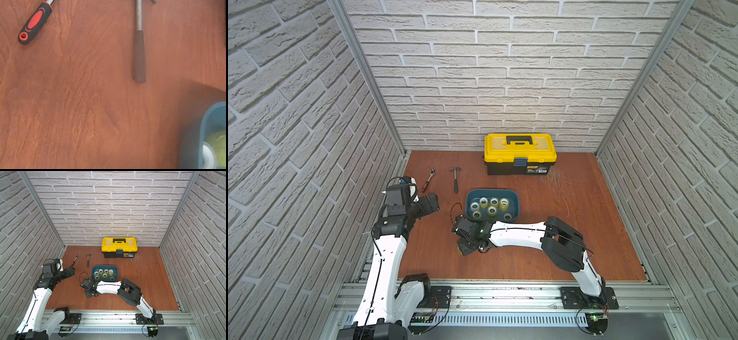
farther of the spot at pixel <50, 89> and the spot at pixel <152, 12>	The spot at pixel <152, 12>
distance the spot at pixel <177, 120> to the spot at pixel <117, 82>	10.6 centimetres
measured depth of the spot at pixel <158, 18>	41.2 centimetres
